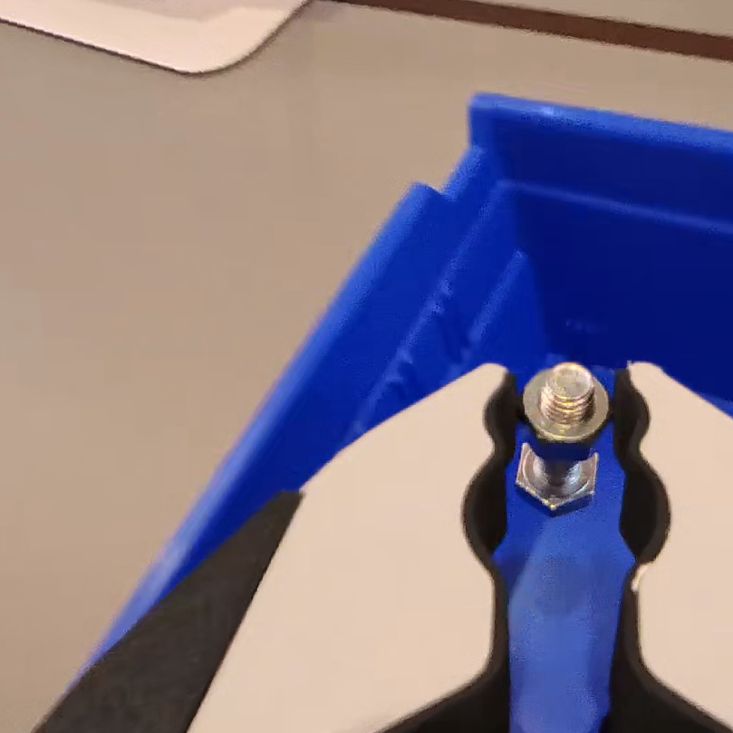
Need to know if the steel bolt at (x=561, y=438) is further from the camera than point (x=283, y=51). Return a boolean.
false
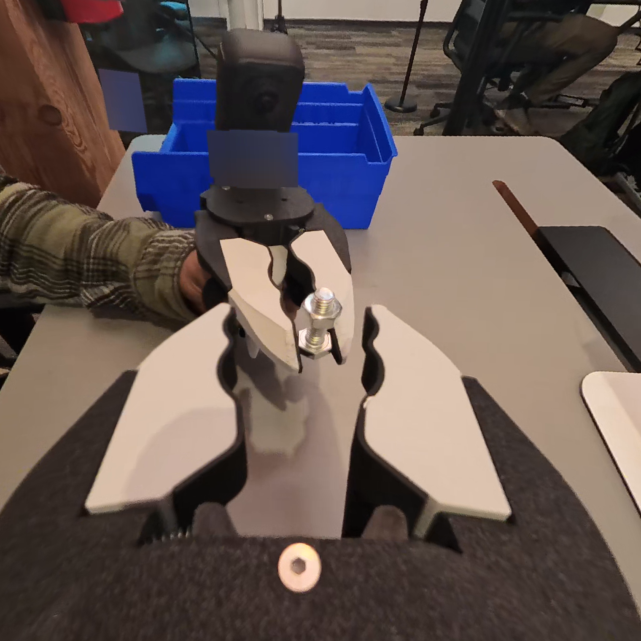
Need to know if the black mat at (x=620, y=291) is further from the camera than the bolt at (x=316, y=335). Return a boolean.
true
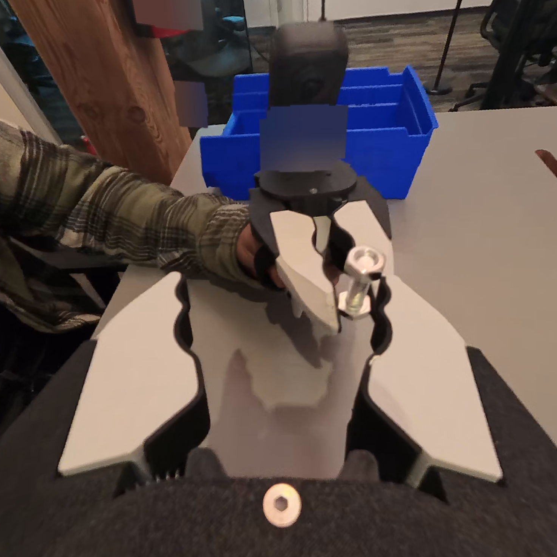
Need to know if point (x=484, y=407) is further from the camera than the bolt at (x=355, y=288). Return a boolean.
false
